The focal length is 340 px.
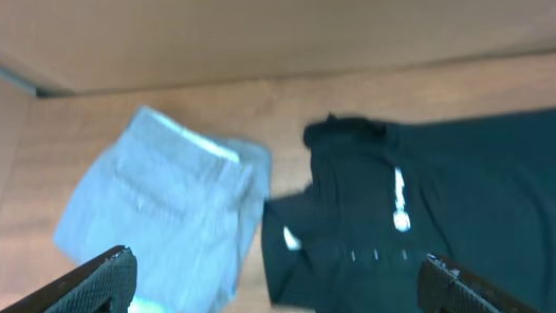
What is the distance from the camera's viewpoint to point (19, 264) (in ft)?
1.881

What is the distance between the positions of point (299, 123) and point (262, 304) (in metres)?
0.303

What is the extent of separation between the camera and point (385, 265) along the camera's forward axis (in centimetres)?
51.4

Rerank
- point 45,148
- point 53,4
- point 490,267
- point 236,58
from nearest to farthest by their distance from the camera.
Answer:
point 53,4 → point 490,267 → point 236,58 → point 45,148

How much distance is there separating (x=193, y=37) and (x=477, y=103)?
0.493 m

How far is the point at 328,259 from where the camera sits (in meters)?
0.522

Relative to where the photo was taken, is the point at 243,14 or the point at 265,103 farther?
the point at 265,103

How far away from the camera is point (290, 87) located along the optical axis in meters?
0.649

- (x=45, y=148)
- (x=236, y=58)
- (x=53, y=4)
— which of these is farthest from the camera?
(x=45, y=148)

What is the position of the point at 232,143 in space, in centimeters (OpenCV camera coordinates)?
(-7.7, -2.2, 57.4)

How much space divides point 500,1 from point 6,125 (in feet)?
2.791

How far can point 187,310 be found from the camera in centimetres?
45.1

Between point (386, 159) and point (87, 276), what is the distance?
1.789 ft

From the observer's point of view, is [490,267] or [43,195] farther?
[43,195]

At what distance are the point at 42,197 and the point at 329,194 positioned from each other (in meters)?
0.508

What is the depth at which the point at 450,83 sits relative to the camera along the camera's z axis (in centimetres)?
61.7

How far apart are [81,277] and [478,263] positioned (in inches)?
22.01

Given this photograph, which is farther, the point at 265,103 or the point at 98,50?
the point at 265,103

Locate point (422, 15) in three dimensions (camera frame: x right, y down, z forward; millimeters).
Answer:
(207, -203, 482)

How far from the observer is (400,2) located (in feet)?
1.478

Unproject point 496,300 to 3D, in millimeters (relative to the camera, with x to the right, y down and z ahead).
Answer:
(42, 28, 66)

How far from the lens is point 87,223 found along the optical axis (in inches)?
19.75

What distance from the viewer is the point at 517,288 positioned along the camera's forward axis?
48.5cm
